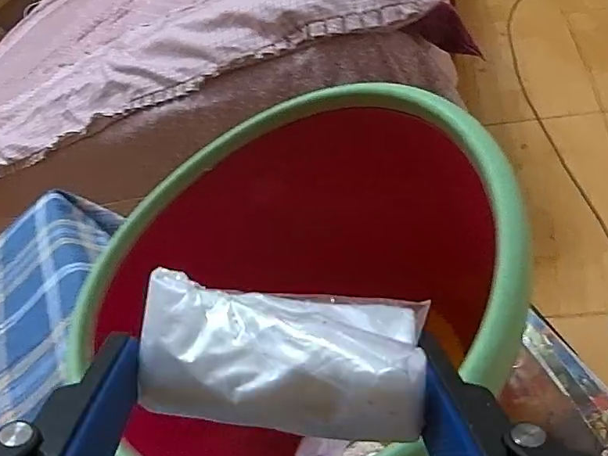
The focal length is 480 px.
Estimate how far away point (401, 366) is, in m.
0.10
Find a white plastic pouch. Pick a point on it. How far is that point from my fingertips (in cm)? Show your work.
Where the fingertips would meet: pixel (273, 350), depth ≈ 12.9 cm
White plastic pouch: pixel (308, 367), depth ≈ 10.1 cm
Forward = object depth − fingertip depth = 10.1 − 12.9 = -2.8 cm
Right of the fingertips ≈ 0.7 cm
Down from the fingertips ≈ -0.4 cm
Total distance = √(forward² + right² + down²) = √((-2.8)² + 0.7² + (-0.4)²) = 2.9 cm
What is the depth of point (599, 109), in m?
0.88
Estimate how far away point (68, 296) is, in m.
0.34
